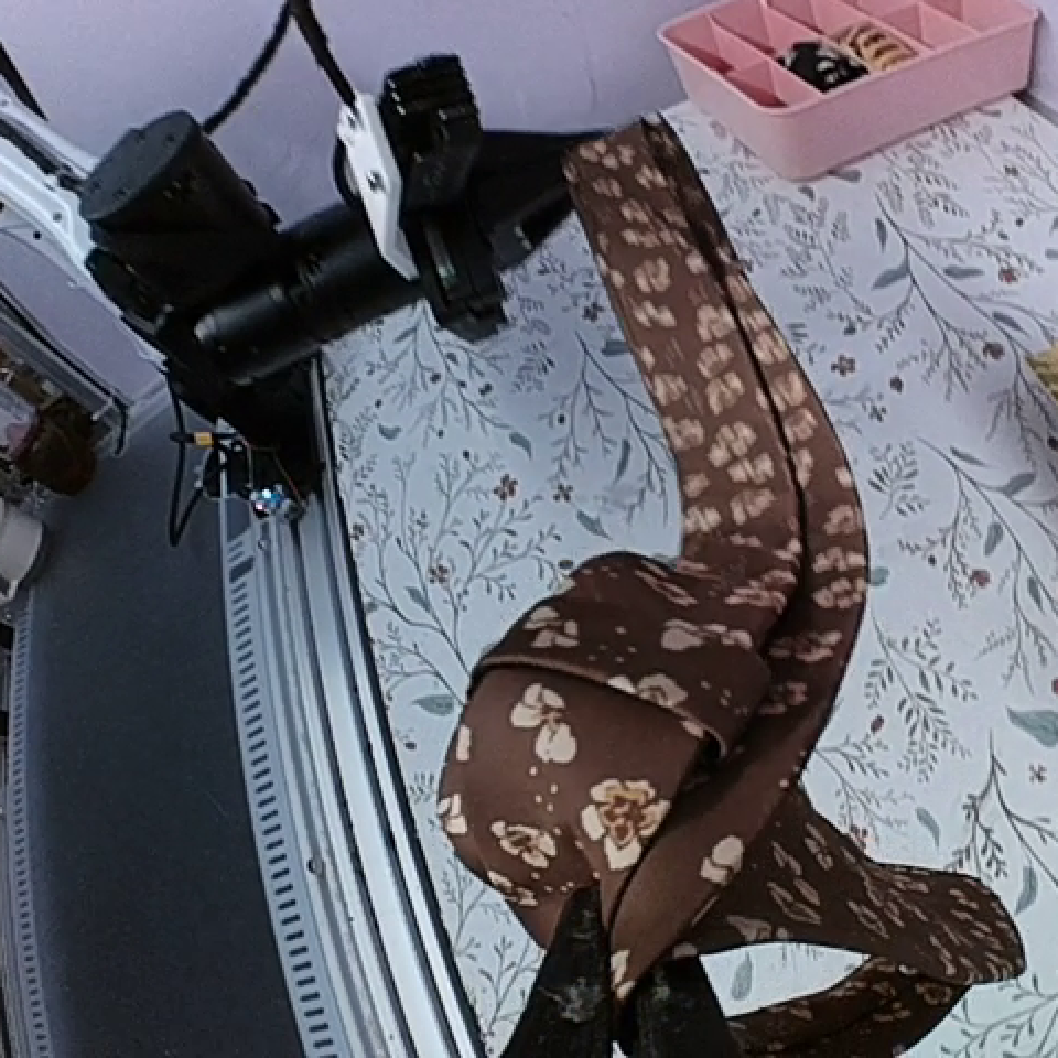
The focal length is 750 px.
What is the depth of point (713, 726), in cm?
9.2
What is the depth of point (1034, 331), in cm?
44.7
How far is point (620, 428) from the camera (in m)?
0.522
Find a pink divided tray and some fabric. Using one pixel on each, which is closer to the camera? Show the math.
Pink divided tray: at (805, 131), depth ≈ 52.6 cm
Fabric: at (642, 726), depth ≈ 9.3 cm
Compare the depths: 9.3 < 52.6
Answer: fabric
